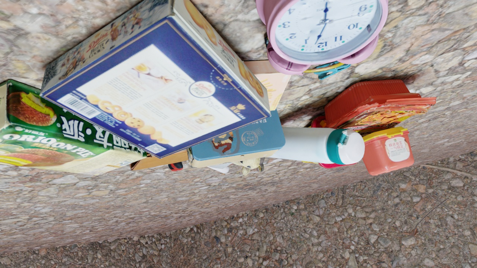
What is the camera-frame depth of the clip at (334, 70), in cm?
51.5
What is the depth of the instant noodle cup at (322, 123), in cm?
79.3
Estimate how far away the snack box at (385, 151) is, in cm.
67.6
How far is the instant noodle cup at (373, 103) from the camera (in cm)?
65.0
